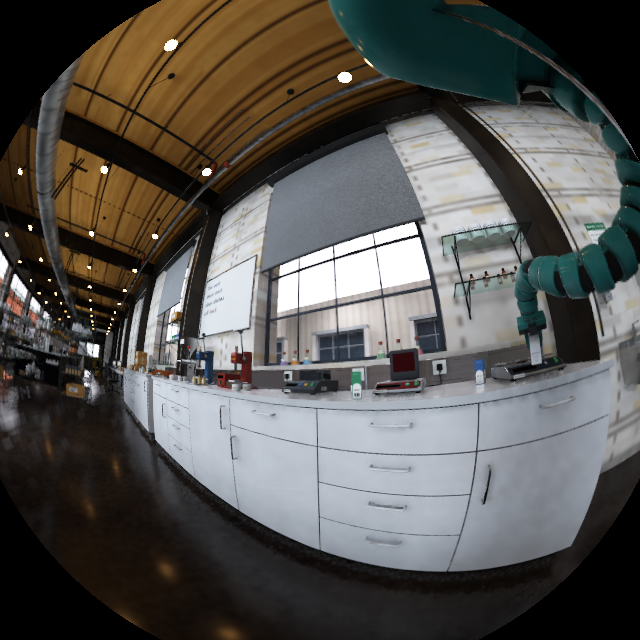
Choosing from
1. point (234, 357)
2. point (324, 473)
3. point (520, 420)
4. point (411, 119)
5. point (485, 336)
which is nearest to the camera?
point (520, 420)

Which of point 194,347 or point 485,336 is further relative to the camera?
point 194,347

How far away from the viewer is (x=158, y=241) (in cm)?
356.3

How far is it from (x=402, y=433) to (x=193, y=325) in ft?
9.856

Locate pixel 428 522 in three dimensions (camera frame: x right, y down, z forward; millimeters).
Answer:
(390, 727, 454)

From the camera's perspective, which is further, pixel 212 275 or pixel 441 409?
pixel 212 275

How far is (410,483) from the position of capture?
1.792 feet

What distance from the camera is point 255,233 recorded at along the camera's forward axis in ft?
8.346

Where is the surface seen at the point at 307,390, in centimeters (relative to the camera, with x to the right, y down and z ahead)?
(-6.5, 36.7, 107.9)

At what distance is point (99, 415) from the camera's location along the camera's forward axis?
2084 millimetres

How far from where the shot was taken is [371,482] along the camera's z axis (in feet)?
2.025

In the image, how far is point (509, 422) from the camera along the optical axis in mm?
431

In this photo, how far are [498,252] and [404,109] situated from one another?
219.5 centimetres

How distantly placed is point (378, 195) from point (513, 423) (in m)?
1.847

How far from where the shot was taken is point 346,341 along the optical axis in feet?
28.107

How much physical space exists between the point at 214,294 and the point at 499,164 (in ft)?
11.278

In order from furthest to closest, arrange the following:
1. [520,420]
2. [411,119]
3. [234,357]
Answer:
[411,119], [234,357], [520,420]

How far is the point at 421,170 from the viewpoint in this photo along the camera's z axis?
1.479 m

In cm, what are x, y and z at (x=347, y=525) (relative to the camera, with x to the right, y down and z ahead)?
(11.4, 85.3, 59.7)

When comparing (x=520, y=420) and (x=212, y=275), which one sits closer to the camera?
(x=520, y=420)

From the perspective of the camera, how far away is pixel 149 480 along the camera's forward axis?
104.1 centimetres

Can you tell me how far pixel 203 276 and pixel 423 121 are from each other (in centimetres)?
375.4

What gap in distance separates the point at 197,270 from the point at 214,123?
2.350m
